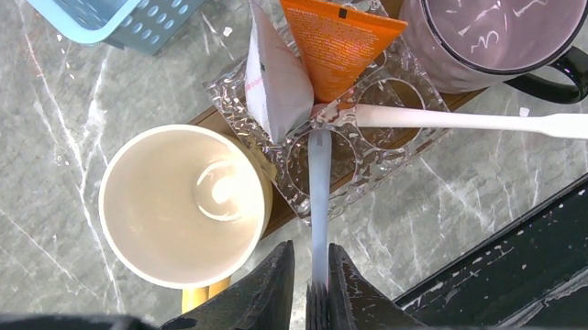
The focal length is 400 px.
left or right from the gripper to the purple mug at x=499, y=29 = right
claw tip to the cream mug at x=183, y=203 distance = 14.9 cm
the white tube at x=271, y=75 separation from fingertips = 6.5 cm
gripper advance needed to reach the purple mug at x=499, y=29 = 19.1 cm
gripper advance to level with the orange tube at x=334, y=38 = 7.1 cm
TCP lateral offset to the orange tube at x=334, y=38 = right: 0.8 cm
